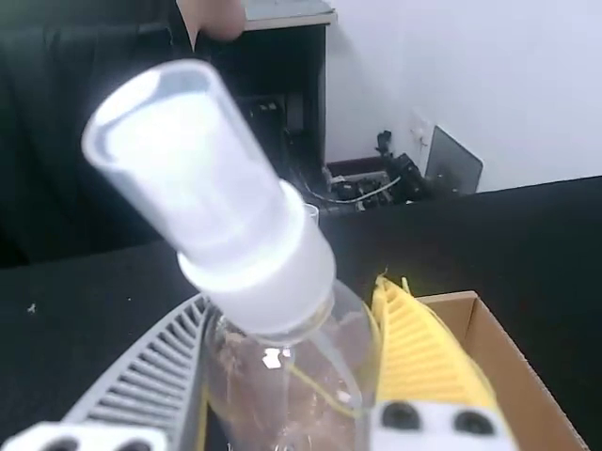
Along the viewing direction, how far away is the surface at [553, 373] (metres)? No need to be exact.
0.29 metres.
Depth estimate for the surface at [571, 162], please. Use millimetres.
868 millimetres.
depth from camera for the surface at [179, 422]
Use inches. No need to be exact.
3 inches.
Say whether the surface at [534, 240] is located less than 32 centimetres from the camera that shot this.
No.
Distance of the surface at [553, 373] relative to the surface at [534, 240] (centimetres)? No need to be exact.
15 centimetres.
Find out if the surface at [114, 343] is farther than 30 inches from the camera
No.
